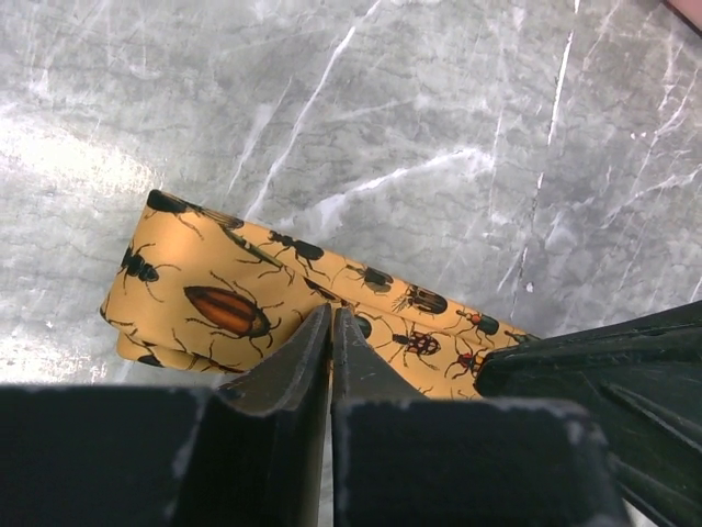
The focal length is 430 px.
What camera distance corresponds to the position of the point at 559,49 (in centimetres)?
22.5

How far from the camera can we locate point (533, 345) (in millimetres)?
132

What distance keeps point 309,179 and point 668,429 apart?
0.452 ft

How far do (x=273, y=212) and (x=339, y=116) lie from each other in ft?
0.16

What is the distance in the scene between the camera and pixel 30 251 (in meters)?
0.13

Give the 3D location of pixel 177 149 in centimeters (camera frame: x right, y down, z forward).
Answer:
(-5.9, -4.0, 14.7)

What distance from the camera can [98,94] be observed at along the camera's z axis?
0.14 m

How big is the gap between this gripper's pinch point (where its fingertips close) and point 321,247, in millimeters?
35

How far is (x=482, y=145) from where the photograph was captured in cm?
20.6

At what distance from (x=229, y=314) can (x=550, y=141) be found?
0.627ft

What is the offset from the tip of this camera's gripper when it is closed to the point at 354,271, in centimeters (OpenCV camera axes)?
(0.8, -1.5, 2.6)

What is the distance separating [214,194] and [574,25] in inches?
8.32

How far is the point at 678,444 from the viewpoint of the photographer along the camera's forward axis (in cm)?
11.1

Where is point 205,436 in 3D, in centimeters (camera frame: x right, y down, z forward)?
(-1.1, 1.3, 3.3)

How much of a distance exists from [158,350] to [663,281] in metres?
0.31

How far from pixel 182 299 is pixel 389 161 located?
0.348 ft

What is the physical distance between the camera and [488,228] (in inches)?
8.32

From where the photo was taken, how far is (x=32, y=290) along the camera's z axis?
0.13 metres

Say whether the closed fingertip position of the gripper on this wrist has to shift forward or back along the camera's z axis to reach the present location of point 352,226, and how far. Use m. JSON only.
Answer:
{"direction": "forward", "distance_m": 0.029}

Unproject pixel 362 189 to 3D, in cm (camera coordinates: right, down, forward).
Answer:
(0.5, -3.2, 17.9)

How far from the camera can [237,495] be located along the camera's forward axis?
43 mm

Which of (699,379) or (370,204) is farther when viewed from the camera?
(370,204)

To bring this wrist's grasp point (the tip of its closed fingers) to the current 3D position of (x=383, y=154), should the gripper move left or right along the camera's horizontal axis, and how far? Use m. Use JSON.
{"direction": "right", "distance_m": 0.020}

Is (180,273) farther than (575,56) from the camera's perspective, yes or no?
No

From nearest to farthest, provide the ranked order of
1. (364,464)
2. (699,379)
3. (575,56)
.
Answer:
(364,464)
(699,379)
(575,56)

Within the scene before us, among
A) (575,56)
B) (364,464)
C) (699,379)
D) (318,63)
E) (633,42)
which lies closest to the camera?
(364,464)

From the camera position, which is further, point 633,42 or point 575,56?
point 633,42
